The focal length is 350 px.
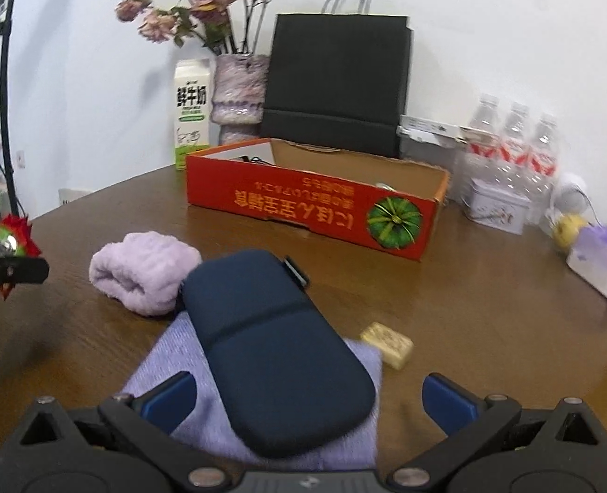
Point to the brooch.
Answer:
(10, 236)

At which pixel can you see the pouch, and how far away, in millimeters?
[273,349], 165 millimeters

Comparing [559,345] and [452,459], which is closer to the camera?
[452,459]

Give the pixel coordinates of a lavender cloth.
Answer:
(170, 367)

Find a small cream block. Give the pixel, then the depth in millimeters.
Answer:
[387,344], 214 millimeters

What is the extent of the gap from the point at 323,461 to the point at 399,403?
0.065 metres

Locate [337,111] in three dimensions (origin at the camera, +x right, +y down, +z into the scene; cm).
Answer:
(5.8, -23.7, 57.3)

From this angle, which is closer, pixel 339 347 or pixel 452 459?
pixel 452 459

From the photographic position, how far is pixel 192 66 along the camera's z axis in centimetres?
61.3

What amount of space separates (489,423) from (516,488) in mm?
27

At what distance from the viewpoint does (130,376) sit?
7.13 inches

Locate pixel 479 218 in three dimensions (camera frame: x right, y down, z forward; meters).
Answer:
(0.286, -0.053, 0.517)

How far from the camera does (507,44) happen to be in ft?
1.627

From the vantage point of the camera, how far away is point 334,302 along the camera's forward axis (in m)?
0.275

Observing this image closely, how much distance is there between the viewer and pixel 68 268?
294 mm

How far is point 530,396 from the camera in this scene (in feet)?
0.606

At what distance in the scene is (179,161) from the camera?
0.665m

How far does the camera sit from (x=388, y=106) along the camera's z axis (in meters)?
0.532

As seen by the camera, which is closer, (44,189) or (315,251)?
(315,251)

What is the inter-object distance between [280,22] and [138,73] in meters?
0.503

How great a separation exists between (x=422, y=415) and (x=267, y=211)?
300 millimetres
